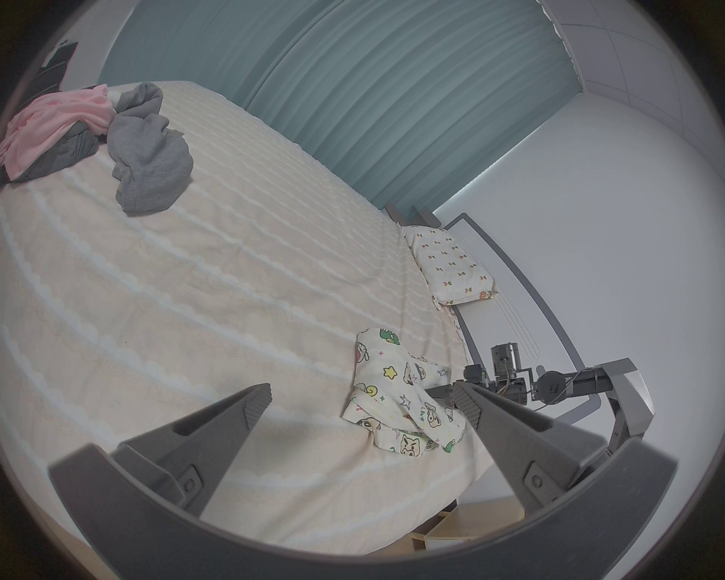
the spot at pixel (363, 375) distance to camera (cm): 29.7
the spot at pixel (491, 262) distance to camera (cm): 106.7
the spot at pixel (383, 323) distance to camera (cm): 47.8
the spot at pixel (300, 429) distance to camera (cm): 20.2
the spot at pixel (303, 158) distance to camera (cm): 84.2
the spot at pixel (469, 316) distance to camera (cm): 104.5
